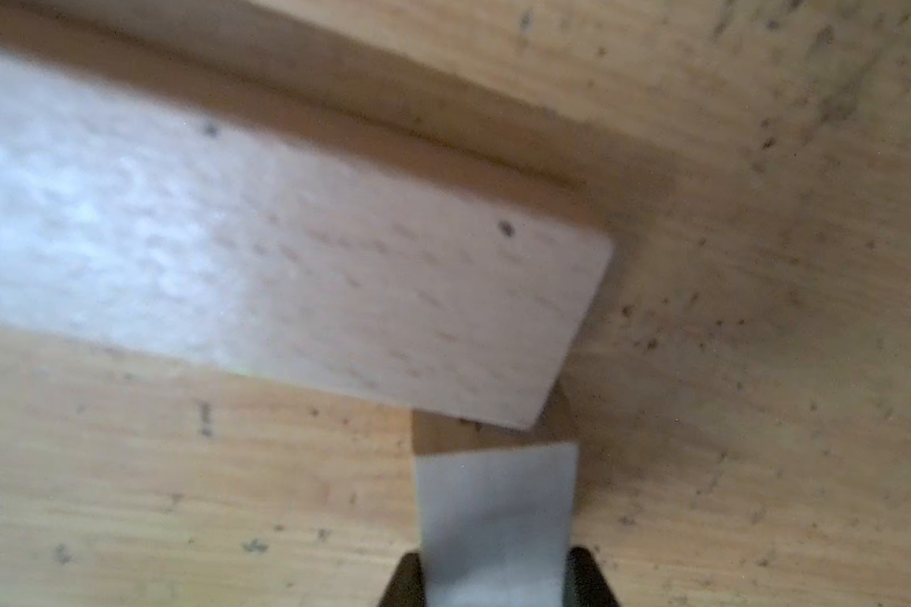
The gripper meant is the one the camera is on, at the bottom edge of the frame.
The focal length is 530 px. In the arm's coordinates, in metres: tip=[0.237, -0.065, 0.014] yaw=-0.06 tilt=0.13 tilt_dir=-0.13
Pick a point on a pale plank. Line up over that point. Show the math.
Pale plank: at (493, 506)
Spot straight below the gripper: (479, 581)
Offset right in the image ~ 0.001 m
Offset up in the image ~ 0.024 m
Image right, in the arm's axes = (cos(yaw), sin(yaw)) = (cos(-0.06), sin(-0.06)) = (0.998, -0.060)
Image up, in the arm's axes = (-sin(yaw), cos(yaw)) = (0.060, 0.998)
Move = offset right * image right + offset up * image up = 0.001 * (0.998, -0.060) + 0.024 * (0.060, 0.998) = (0.002, 0.024) m
Goal = tip + move = (0.237, -0.065) + (0.002, 0.024) = (0.239, -0.041) m
Distance to move = sqrt(0.002**2 + 0.024**2) = 0.024 m
Already lined up (within 0.02 m)? 0.024 >= 0.02, so no
